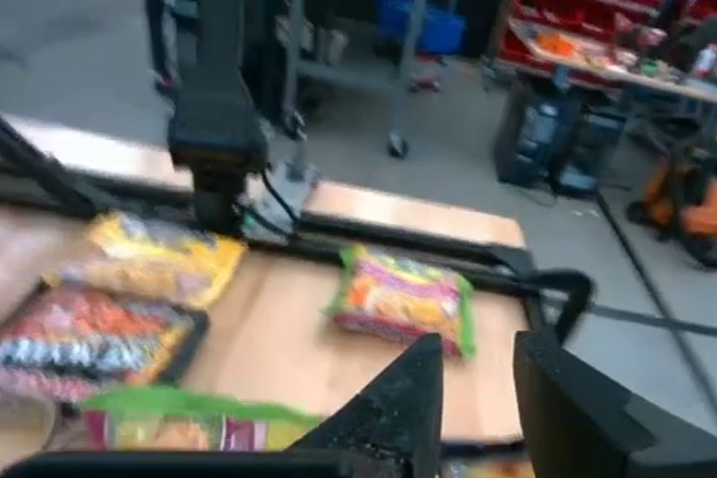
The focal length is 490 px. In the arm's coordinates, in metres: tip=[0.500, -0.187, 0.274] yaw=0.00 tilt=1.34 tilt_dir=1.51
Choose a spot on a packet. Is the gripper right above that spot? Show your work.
Packet: at (402, 301)
Going straight down, the gripper lands: below the image
Offset right in the image ≈ 0.014 m
Offset up in the image ≈ 0.299 m
Image right, in the arm's axes = (cos(yaw), sin(yaw)) = (cos(0.00), sin(0.00)) = (1.000, 0.000)
Image up, in the arm's axes = (-sin(yaw), cos(yaw)) = (0.000, 1.000)
Move = offset right * image right + offset up * image up = 0.014 * (1.000, 0.000) + 0.299 * (0.000, 1.000) = (0.014, 0.299) m
Target = tip + move = (0.500, -0.187) + (0.014, 0.299) = (0.514, 0.112) m
Distance to move = sqrt(0.014^2 + 0.299^2) = 0.299 m
Lined up (within 0.02 m)? 0.299 >= 0.02, so no
